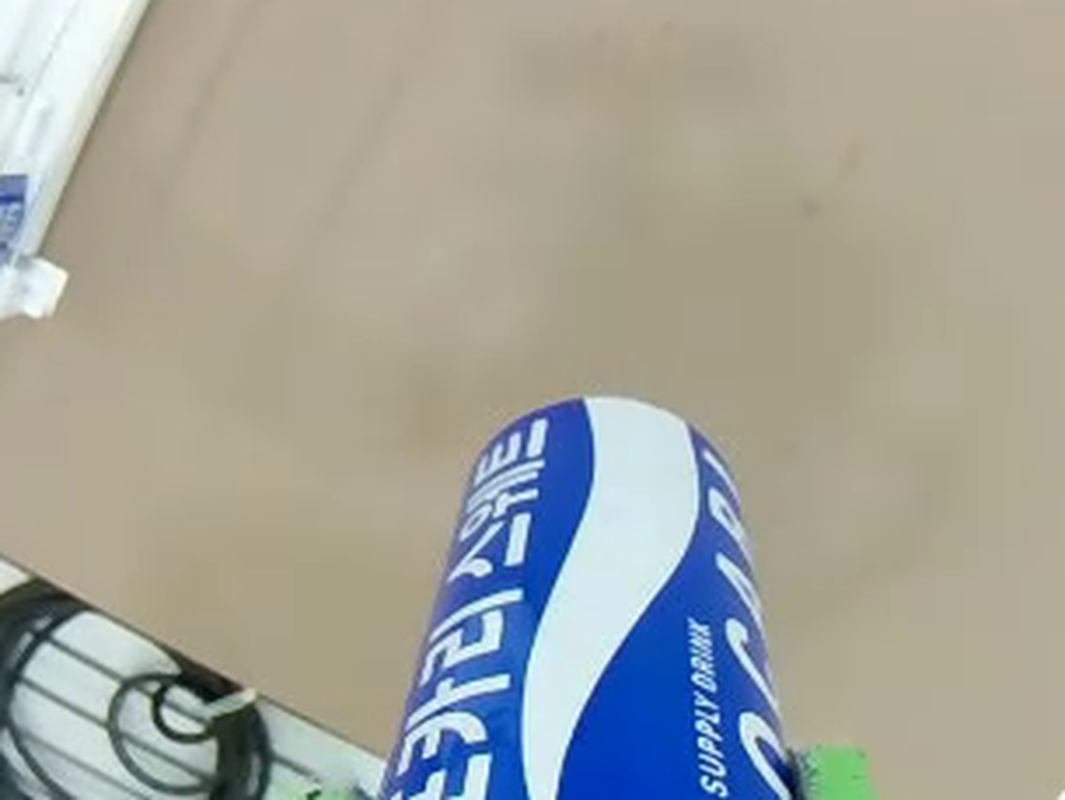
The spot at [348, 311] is 0.000 metres above the work surface.
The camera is 0.450 metres above the work surface.
